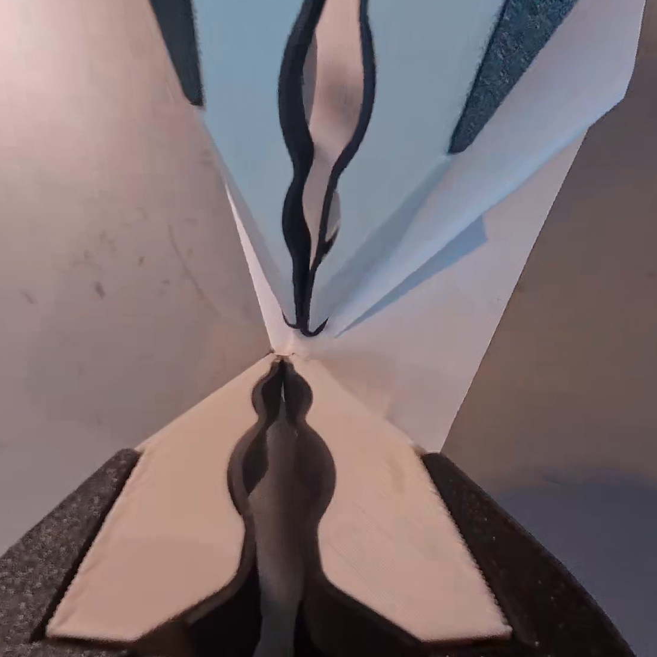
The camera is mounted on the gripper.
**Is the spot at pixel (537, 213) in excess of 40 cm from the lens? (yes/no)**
No.

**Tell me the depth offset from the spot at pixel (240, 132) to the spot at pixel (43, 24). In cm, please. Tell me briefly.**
by 6 cm

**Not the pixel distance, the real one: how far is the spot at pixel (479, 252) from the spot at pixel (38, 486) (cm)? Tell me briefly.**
Roughly 16 cm in a straight line.

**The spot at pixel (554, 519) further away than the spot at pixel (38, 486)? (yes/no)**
Yes.

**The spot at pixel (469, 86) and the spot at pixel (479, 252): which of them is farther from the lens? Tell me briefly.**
The spot at pixel (479, 252) sits farther back.

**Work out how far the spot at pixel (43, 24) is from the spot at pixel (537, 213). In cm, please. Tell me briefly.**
About 19 cm apart.

